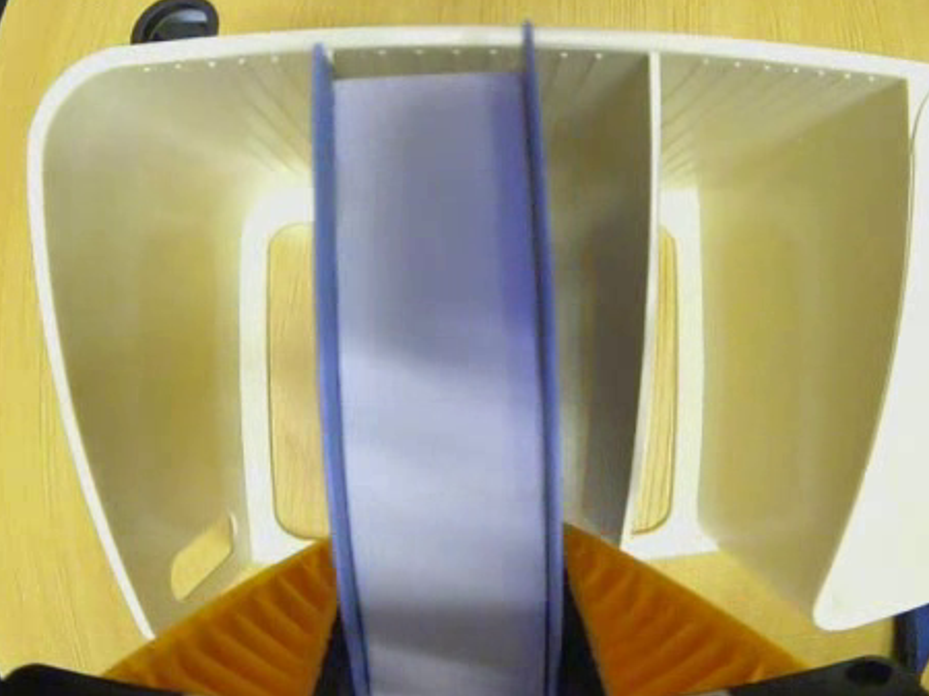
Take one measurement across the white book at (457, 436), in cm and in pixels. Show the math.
True span ≈ 3.9 cm
Edges: (324, 443), (553, 432)
Span in pixels = √((553 − 324)² + (443 − 432)²) = 229 px
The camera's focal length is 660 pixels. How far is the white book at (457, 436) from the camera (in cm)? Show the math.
Depth = focal length × true span ÷ span in pixels = 660 × 3.9 ÷ 229 = 11.2 cm
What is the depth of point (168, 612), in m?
0.20
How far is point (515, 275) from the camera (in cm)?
11.3
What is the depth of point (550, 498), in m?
0.11
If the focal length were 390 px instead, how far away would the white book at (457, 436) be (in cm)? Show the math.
Depth = focal length × true span ÷ span in pixels = 390 × 3.9 ÷ 229 = 6.6 cm
